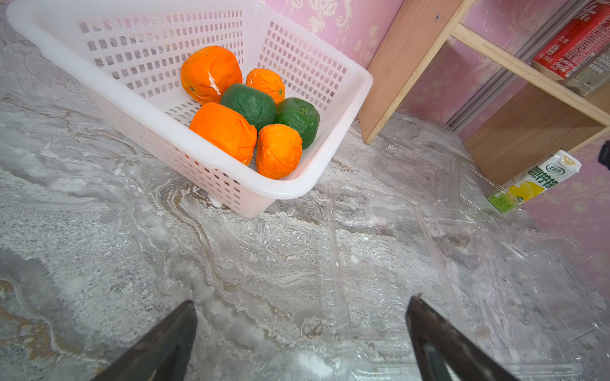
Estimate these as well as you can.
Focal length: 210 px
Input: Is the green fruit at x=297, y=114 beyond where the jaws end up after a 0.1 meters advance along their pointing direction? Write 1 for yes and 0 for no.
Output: 1
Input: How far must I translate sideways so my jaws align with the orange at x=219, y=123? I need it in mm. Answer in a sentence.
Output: Taken left-right from the claw, the orange at x=219, y=123 is located 83 millimeters left.
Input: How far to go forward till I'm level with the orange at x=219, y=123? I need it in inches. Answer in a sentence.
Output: Looking down the gripper's axis, the fingertips are behind the orange at x=219, y=123 by 6.1 inches.
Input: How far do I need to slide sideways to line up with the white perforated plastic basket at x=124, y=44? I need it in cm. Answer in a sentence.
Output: Centering the tool tip on the white perforated plastic basket at x=124, y=44 calls for a sideways translation of 19.3 centimeters left.
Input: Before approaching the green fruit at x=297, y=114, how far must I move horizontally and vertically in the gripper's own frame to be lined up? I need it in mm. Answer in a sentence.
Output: The alignment correction needed for the green fruit at x=297, y=114 in the end effector's frame is 7 millimeters left and 38 millimeters up.
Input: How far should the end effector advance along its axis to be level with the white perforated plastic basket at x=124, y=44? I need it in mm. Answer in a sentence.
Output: The approach-axis offset between the TCP and the white perforated plastic basket at x=124, y=44 is 209 millimeters.
